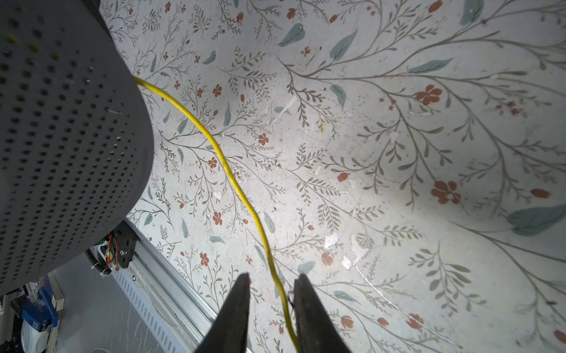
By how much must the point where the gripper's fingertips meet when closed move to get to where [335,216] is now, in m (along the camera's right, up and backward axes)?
(0.065, 0.008, -0.106)

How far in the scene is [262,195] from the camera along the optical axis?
9.57 inches

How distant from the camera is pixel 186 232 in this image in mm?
309

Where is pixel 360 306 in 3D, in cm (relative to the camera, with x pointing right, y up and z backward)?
(8.3, -11.9, -18.8)

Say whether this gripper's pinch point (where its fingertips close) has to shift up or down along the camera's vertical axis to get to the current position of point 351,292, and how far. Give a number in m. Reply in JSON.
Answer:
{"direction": "down", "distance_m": 0.058}

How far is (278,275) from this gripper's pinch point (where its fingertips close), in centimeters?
14.9

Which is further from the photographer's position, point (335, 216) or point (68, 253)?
point (335, 216)

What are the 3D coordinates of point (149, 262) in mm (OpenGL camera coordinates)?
(-224, -154, -360)

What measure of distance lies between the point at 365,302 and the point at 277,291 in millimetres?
94

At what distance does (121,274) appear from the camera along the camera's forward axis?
40.2 centimetres

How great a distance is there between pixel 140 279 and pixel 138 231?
8.3 cm

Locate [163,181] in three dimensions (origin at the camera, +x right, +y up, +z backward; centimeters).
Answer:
(-18.8, -1.5, -34.1)

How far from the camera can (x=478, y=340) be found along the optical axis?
148 millimetres

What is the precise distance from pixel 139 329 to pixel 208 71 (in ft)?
1.456

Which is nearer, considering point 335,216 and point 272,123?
point 335,216

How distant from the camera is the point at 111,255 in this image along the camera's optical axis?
0.405m

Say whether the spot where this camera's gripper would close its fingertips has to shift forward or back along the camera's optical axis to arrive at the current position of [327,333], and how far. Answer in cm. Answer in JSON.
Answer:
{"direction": "back", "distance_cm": 3.4}

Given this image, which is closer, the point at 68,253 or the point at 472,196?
the point at 68,253

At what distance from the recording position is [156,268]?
34.8cm

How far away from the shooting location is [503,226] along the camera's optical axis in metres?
0.143

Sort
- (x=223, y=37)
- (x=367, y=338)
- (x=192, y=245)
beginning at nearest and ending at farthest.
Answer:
(x=367, y=338) < (x=223, y=37) < (x=192, y=245)

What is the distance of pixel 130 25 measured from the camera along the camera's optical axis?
401 mm

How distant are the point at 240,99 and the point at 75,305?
26.52 inches

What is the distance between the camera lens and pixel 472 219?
0.151 meters

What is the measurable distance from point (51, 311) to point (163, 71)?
2.284 ft

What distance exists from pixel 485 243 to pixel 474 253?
10 mm

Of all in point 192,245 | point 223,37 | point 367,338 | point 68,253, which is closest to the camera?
point 68,253
